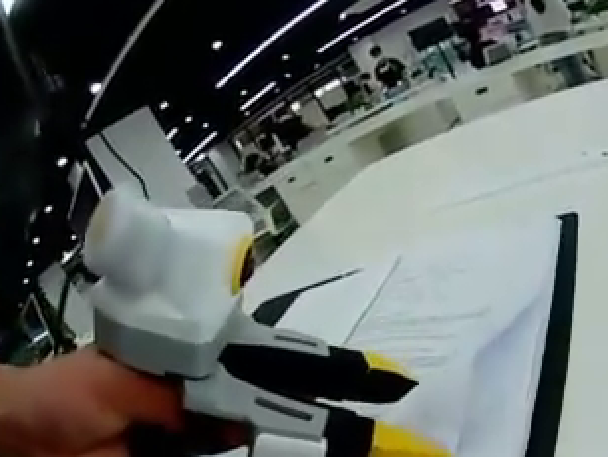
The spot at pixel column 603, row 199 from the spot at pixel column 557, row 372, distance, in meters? Roughly 0.231 m in a straight line.
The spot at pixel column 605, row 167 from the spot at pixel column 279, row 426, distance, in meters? Roughly 0.454 m in a straight line.
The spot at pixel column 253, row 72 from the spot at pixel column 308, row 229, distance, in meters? Roughly 5.337 m in a straight line.
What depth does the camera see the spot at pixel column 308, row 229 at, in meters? The spot at pixel column 308, row 229 sits about 0.970 m away.
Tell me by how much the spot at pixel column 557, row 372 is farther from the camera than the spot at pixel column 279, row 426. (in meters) About 0.036 m further away.
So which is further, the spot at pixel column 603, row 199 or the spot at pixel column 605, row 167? It would be the spot at pixel column 605, row 167.
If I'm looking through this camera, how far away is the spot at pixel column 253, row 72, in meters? Its depth is about 5.742 m.
